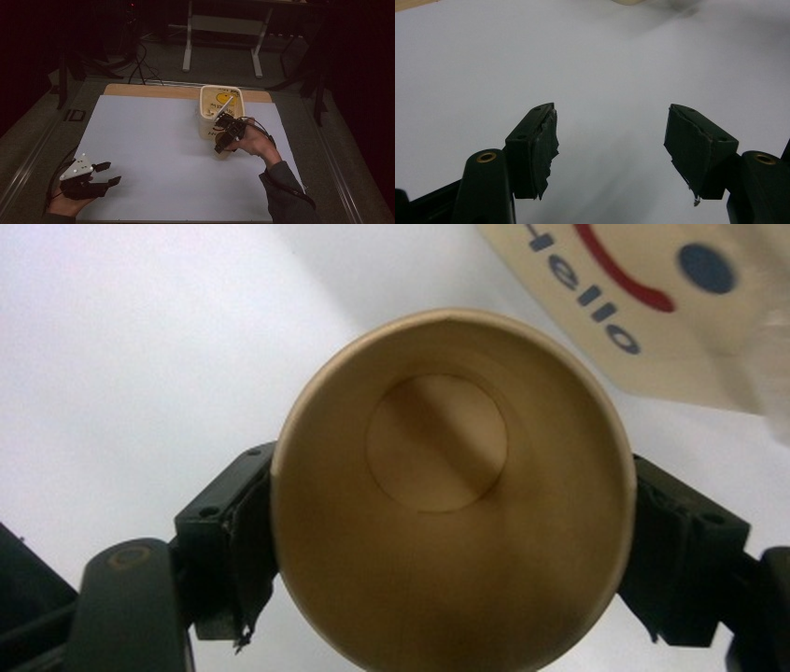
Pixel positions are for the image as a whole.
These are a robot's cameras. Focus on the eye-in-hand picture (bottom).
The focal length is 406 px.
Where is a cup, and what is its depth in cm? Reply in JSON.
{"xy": [448, 505], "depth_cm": 16.6}
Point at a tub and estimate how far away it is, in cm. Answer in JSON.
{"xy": [652, 309], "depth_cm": 11.5}
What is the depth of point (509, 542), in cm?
11.9
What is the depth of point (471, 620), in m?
0.095
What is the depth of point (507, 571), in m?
0.106
